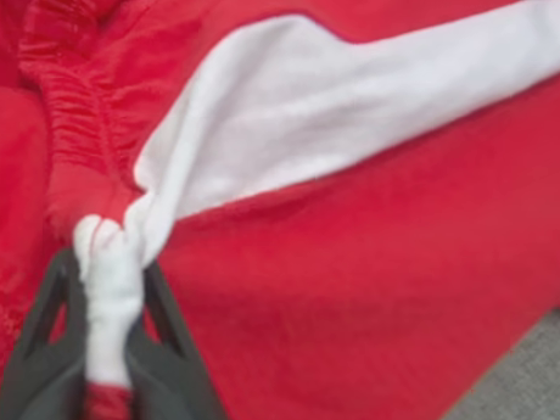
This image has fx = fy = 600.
What depth would a depth sensor at the camera report for point column 118, row 89? I need it in mm. 151
Are the camera and point column 396, row 136 separated by more than 230 millimetres? Nope.
how far away is point column 79, row 156 from the camera in this shot
I need it in mm. 127
